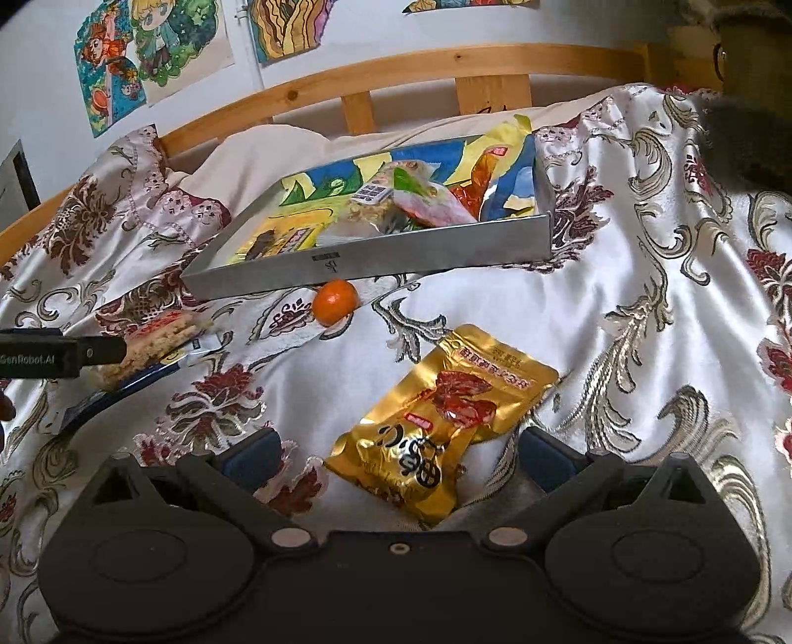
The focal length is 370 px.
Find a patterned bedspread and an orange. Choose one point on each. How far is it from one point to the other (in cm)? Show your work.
Patterned bedspread: at (658, 305), depth ≈ 18.4 cm
Orange: at (336, 298), depth ≈ 24.9 cm
Gap across the image ≈ 19.9 cm
Depth gap = 24.9 - 18.4 = 6.5 cm
Total distance = sqrt(gap across the image^2 + depth gap^2) = sqrt(19.9^2 + 6.5^2) = 20.9 cm
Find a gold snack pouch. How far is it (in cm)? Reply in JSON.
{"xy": [474, 388], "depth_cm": 17.1}
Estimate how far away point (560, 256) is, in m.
0.23
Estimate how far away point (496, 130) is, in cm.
38.7
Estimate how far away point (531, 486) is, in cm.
13.1
